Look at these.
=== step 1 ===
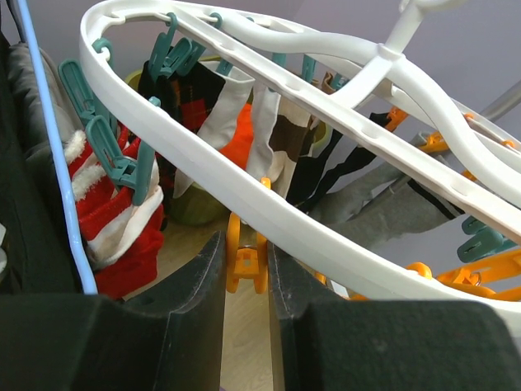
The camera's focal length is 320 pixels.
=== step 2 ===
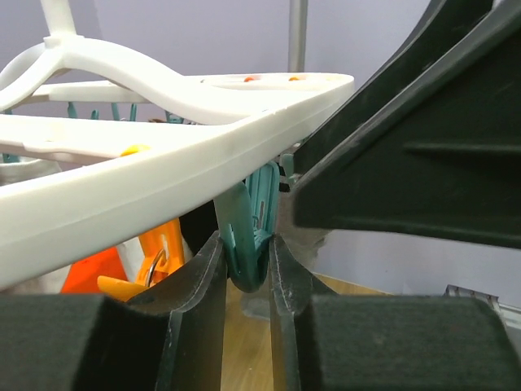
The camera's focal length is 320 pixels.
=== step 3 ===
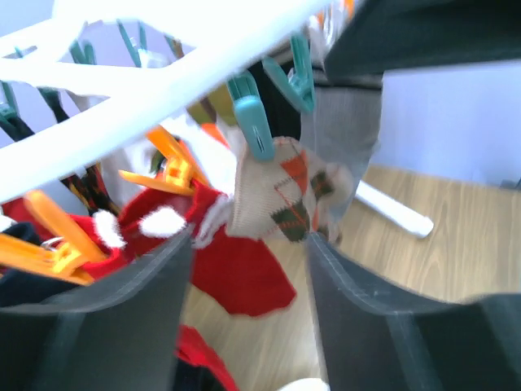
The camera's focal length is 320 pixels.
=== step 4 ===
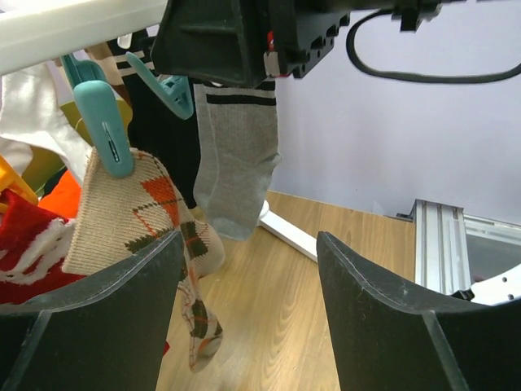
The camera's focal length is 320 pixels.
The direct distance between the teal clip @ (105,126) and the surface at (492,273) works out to 65.2 cm.
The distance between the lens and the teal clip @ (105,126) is 15.5 cm.
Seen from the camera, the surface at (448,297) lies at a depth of 7.5 cm.
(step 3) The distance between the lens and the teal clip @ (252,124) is 17.3 cm.
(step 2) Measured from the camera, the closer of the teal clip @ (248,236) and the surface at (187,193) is the surface at (187,193).
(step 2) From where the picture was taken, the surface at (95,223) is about 6.8 cm away.
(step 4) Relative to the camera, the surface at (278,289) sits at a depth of 52.6 cm.
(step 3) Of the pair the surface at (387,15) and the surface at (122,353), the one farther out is the surface at (387,15).
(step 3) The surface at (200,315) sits 54.2 cm from the camera.
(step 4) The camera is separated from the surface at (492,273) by 55.8 cm.
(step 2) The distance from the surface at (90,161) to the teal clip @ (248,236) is 6.1 cm.
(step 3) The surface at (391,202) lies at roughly 58.3 cm from the camera.
